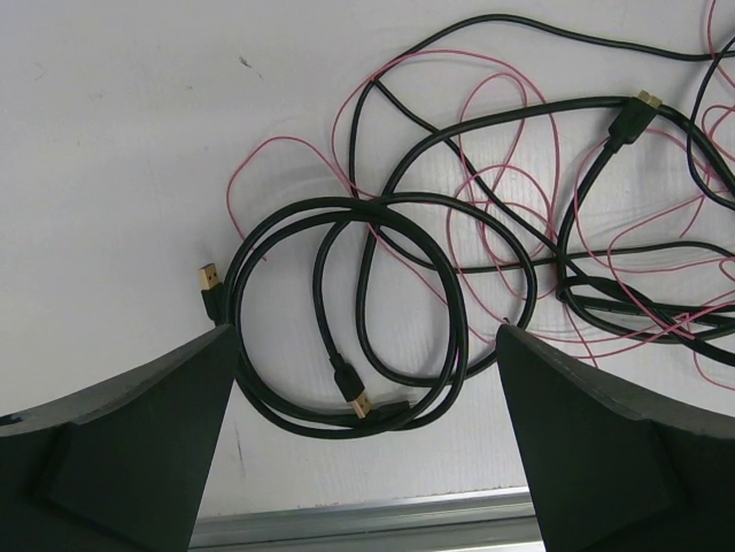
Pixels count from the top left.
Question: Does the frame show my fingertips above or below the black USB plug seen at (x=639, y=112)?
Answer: Below.

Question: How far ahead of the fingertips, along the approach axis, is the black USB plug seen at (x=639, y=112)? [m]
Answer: Roughly 0.129 metres.

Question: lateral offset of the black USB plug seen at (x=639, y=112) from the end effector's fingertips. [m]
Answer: Right: 0.138 metres.

